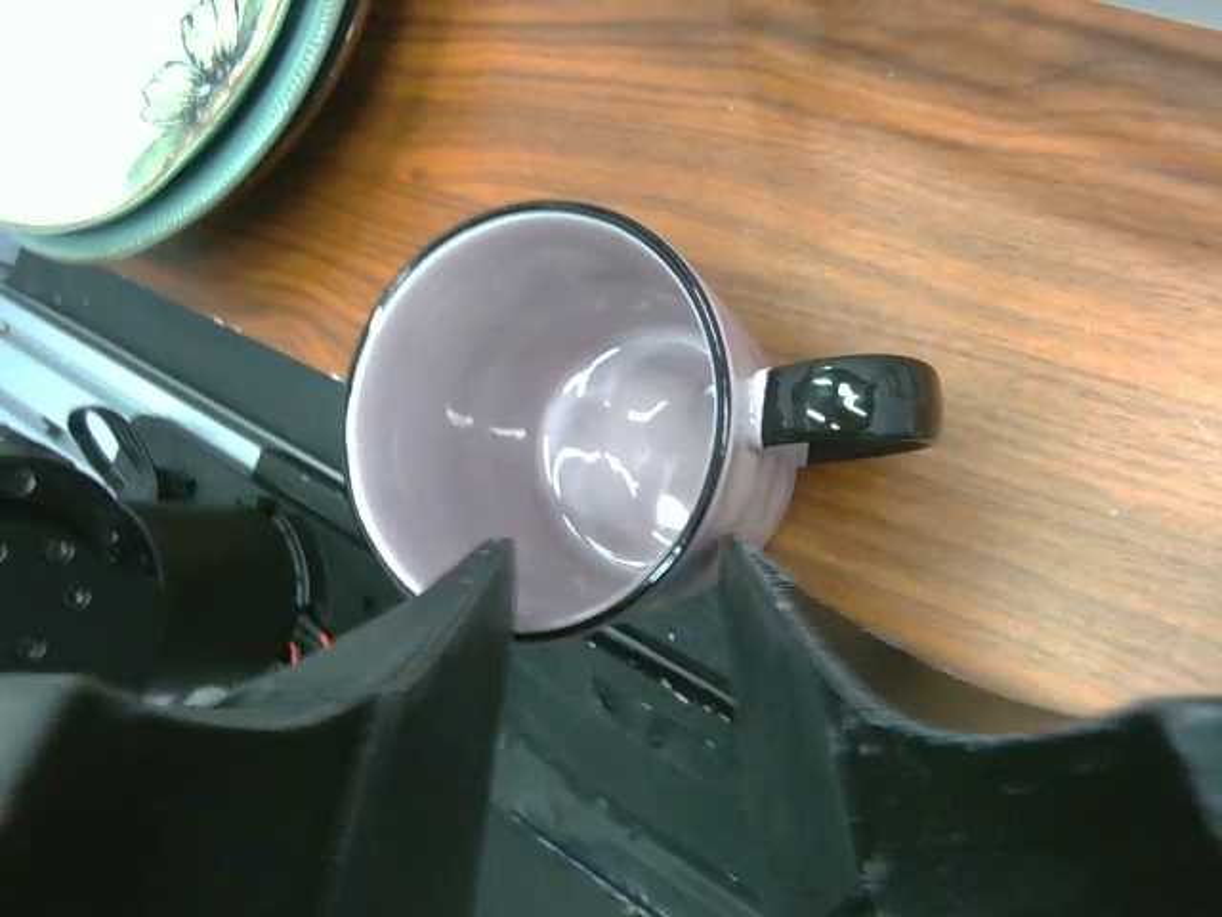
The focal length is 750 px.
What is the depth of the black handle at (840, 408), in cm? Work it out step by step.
True size: about 3.4 cm
Endpoints: (763, 418), (939, 396)
Apparent size = sqrt((939 - 763)^2 + (418 - 396)^2) = 177 px
Distance = focal length * true size / apparent size = 750 * 3.4 / 177 = 14.4 cm
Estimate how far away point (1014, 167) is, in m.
0.196
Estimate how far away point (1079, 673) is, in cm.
18.0
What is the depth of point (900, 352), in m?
0.204
